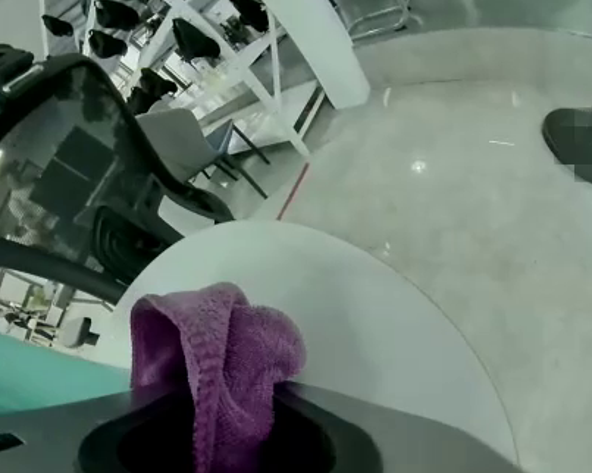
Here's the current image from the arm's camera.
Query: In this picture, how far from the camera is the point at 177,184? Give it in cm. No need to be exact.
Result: about 59 cm
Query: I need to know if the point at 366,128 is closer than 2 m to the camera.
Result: yes
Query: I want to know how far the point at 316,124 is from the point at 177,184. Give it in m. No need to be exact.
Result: about 1.21 m
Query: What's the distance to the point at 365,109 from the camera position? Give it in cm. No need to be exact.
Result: about 136 cm
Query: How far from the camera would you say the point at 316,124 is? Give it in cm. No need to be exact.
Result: about 151 cm
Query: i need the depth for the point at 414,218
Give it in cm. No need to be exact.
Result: about 88 cm
